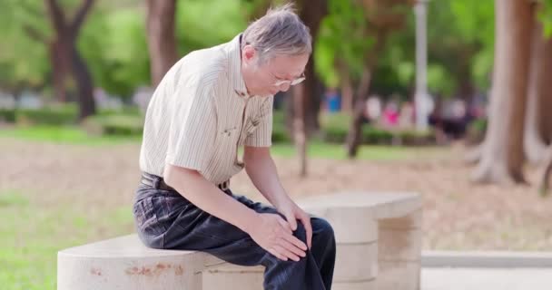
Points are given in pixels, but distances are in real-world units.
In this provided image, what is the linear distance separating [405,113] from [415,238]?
126ft

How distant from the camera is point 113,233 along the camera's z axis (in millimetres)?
11172

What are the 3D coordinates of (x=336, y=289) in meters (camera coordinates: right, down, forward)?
(0.34, 0.81, 6.27)

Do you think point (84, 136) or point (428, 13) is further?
point (428, 13)

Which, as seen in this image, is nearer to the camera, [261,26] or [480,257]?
[261,26]

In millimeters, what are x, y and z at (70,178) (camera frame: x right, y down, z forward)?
(-3401, 548, 18625)

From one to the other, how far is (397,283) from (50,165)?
14902 millimetres

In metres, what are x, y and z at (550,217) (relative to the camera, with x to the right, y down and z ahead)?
(3.17, 0.83, 12.98)

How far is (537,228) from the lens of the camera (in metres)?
11.8

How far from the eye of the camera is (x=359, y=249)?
6211 mm

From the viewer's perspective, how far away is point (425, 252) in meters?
9.24

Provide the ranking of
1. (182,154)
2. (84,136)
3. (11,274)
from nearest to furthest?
(182,154), (11,274), (84,136)

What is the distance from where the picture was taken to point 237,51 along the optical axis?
4.51 meters

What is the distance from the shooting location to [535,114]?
24.6 metres

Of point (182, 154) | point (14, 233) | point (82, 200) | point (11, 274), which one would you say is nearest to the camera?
point (182, 154)

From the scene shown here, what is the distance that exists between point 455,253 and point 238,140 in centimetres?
466

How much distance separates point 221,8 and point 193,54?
44.4 m

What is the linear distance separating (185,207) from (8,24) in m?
39.5

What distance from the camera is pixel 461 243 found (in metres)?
10.7

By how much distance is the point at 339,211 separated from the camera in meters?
6.24

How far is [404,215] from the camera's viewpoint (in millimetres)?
7000

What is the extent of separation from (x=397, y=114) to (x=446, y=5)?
4.94 m
